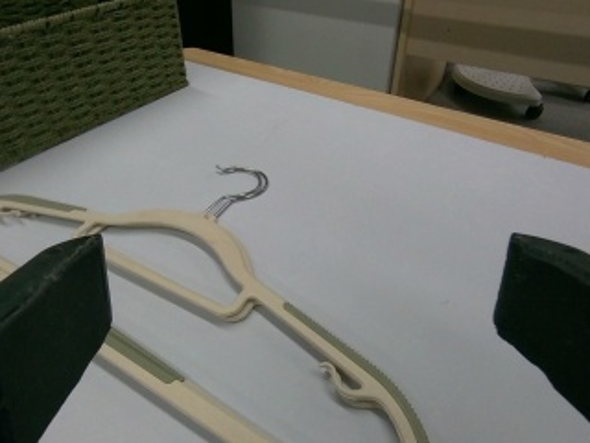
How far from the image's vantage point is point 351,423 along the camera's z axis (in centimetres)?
20.3

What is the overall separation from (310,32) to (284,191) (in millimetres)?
1397

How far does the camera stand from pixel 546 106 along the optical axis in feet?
5.941

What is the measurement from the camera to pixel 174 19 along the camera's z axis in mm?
477

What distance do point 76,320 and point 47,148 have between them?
415 millimetres

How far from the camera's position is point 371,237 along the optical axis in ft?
1.013

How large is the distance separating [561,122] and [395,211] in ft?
5.708

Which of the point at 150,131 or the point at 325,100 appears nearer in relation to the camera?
the point at 150,131

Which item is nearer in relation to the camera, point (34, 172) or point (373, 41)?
point (34, 172)

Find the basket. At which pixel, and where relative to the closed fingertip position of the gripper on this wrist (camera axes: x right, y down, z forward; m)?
(61, 83), offset (-0.242, -0.149, 0.284)

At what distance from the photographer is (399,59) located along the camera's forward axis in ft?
4.838

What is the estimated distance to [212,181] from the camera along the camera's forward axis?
0.364 m

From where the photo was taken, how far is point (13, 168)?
38.2 cm

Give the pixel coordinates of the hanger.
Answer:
[227, 259]

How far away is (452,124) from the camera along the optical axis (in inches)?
18.87

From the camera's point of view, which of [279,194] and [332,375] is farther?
[279,194]

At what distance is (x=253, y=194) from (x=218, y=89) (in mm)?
240

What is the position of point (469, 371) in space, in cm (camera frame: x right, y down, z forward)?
(9.5, 8.2, 22.6)

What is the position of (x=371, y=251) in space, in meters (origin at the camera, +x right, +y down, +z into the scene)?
(0.055, 0.022, 0.296)
